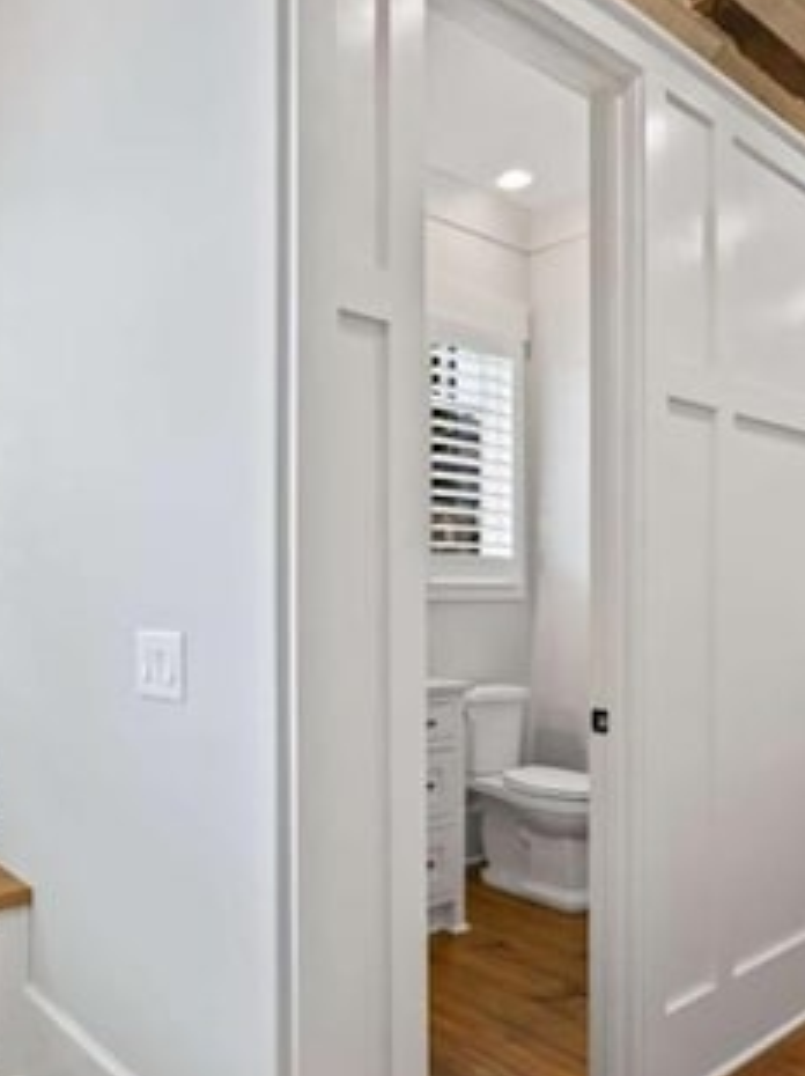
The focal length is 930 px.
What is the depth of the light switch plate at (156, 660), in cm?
182.6
